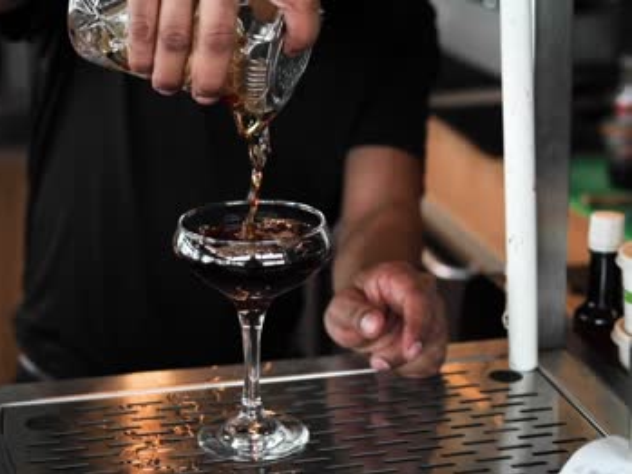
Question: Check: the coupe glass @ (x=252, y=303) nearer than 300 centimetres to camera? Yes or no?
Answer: yes

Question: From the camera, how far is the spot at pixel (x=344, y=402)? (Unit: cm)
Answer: about 133.1 centimetres

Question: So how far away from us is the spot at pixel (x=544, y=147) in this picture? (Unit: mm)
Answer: about 1352 millimetres

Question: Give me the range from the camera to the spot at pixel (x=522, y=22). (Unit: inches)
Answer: about 50.4 inches

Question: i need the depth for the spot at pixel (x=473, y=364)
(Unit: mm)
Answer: about 1391 millimetres

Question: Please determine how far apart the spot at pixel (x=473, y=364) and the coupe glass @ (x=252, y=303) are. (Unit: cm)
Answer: about 22.6 centimetres

